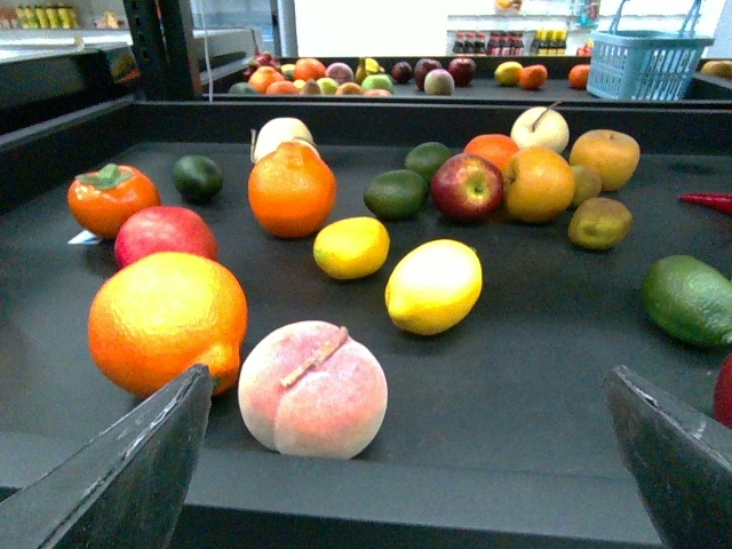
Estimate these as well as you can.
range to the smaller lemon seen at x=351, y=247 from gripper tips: 33.1 centimetres
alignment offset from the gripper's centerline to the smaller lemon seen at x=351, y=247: Left 2.3 centimetres, then down 11.7 centimetres
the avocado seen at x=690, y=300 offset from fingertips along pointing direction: 22.0 centimetres
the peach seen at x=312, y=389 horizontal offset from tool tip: Left 3.6 centimetres
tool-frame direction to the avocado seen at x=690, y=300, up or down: Down
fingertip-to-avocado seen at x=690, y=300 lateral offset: Right 24.2 centimetres
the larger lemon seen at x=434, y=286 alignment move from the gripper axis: Right 4.3 centimetres, then down 10.9 centimetres
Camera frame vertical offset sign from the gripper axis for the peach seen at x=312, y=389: Down
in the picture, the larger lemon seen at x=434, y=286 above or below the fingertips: Above
